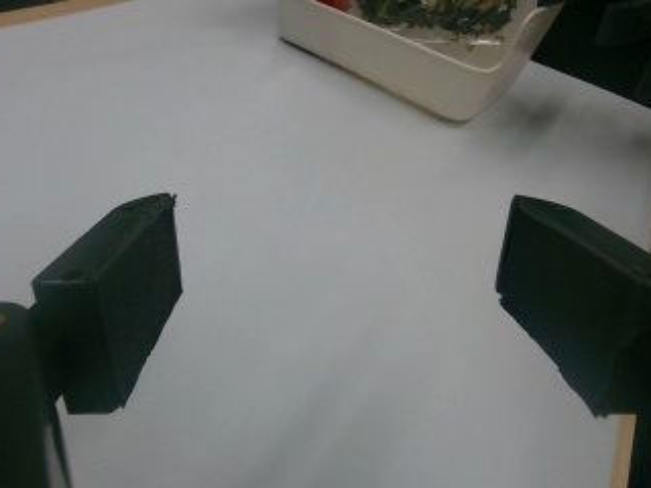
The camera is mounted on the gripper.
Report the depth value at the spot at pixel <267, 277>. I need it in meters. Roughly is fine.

0.23 meters

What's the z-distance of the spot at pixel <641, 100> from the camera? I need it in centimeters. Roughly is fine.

51 centimeters

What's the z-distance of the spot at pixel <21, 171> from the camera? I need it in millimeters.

247 millimeters

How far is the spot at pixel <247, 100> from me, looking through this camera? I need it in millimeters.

346 millimeters

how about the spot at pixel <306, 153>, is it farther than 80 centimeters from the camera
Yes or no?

No

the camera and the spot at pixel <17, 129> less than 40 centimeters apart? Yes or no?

Yes

